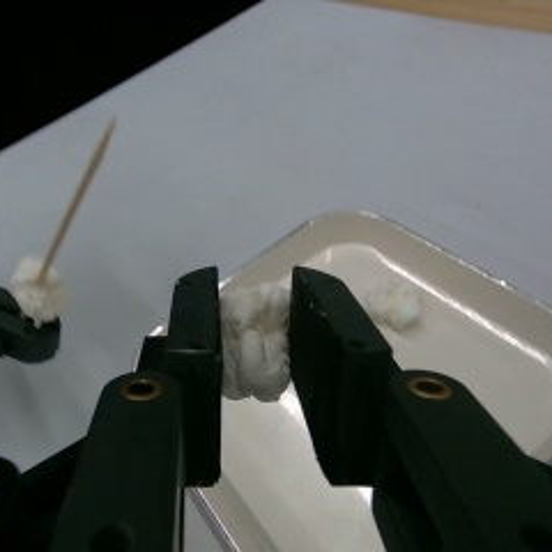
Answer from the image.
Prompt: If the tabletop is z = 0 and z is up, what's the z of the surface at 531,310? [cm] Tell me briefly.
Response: Its height is 1.6 cm.

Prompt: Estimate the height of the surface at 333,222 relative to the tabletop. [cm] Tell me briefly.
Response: It's 1.5 cm up.

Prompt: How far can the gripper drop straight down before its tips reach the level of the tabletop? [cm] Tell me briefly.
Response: The drop is 11.4 cm.

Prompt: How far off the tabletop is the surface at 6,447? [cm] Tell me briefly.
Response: Its height is 0.0 cm.

